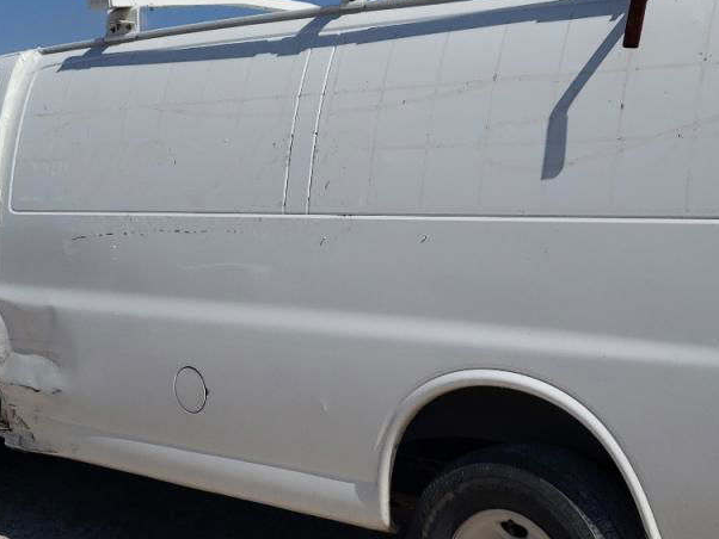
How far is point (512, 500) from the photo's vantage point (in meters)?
3.64

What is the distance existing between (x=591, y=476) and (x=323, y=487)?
3.68ft

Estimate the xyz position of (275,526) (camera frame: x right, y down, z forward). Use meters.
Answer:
(-0.42, 1.28, 5.89)

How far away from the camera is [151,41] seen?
17.2 feet

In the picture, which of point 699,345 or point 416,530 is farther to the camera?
point 416,530

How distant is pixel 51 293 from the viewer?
17.3ft

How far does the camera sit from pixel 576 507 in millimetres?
3480

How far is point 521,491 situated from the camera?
3.61 meters

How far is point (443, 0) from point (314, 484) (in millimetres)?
1792

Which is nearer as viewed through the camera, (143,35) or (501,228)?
(501,228)

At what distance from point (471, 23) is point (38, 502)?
3.84 meters

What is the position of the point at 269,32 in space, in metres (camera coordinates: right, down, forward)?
(-0.35, -0.93, 4.69)

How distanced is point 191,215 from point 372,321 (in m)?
1.03

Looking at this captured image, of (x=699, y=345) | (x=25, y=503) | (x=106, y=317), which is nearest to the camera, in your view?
(x=699, y=345)

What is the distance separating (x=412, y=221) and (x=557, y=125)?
0.61m

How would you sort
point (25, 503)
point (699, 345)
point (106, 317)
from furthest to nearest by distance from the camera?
point (25, 503) > point (106, 317) > point (699, 345)

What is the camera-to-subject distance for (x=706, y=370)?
10.6ft

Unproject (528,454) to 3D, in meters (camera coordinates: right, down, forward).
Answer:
(0.53, 0.58, 3.65)

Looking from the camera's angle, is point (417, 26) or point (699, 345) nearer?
point (699, 345)

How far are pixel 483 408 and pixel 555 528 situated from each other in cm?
52

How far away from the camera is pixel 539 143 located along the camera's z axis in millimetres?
3645

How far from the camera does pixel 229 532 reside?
19.1 ft

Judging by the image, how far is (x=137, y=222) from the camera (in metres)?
4.89
